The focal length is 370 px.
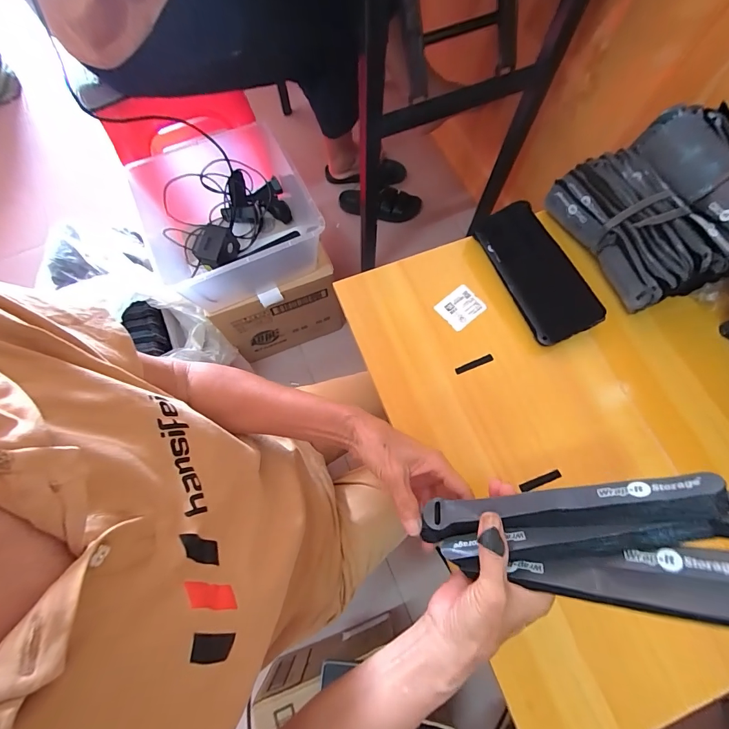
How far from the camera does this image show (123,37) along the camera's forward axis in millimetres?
650

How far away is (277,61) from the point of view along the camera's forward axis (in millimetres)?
830

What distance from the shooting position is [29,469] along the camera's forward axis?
161mm

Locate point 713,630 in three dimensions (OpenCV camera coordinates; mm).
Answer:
(363, 276, 381)

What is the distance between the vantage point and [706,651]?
0.377 metres

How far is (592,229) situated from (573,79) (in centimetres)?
50.9

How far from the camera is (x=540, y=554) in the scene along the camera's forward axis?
277 millimetres

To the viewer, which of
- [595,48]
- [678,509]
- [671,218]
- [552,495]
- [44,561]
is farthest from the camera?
[595,48]

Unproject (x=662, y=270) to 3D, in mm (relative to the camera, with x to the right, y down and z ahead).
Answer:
(356, -113, 440)

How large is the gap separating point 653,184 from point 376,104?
0.814 meters

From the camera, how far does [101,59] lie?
0.672 metres

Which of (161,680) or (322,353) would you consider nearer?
(161,680)

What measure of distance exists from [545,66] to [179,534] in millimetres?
883

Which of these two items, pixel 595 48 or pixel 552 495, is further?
pixel 595 48

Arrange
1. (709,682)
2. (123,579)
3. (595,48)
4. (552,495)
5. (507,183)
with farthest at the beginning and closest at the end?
(507,183) > (595,48) > (709,682) > (552,495) > (123,579)

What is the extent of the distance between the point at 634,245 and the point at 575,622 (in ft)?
1.472

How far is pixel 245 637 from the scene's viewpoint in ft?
0.812

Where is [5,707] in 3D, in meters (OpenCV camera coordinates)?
(-0.118, 0.113, 0.121)

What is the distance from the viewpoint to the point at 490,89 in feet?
2.204

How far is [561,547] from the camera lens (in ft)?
0.894

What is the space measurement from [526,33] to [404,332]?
1.071 meters

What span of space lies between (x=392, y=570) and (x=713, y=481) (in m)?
0.784
